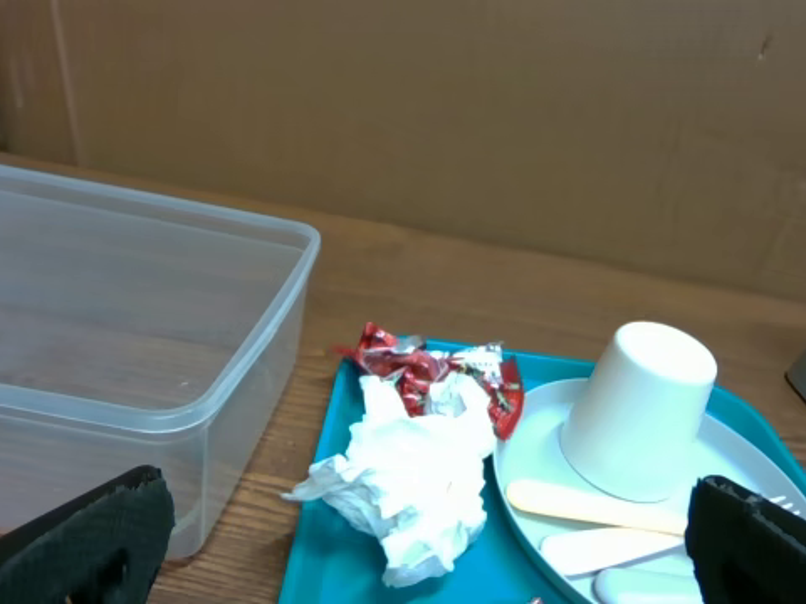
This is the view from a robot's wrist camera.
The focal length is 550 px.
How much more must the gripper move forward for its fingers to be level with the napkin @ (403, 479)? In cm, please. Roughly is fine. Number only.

11

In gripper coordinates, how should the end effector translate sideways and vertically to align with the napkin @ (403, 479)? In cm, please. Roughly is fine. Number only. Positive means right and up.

(-1, -11)

